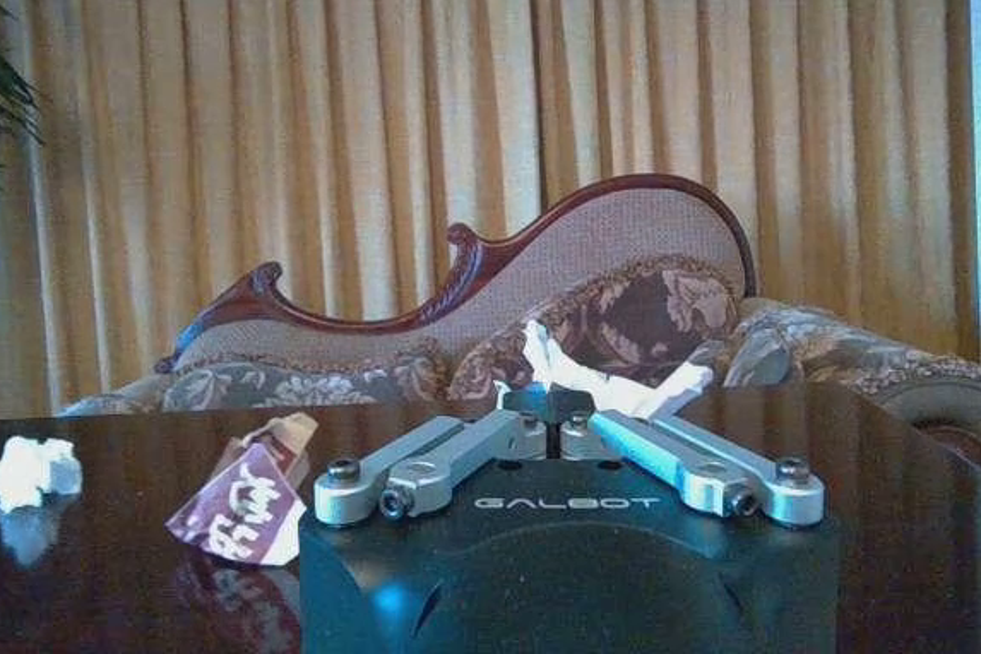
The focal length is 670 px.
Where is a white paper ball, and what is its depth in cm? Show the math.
Location: (33, 469)
Edge pixels: (24, 437), (41, 505)
Apparent size = sqrt((41 - 24)^2 + (505 - 437)^2) = 70 px
Physical size: about 5.4 cm
Depth = focal length * physical size / apparent size = 670 * 5.4 / 70 = 51.7 cm
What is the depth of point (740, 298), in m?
1.711
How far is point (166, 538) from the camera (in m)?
0.444
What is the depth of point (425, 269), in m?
2.453
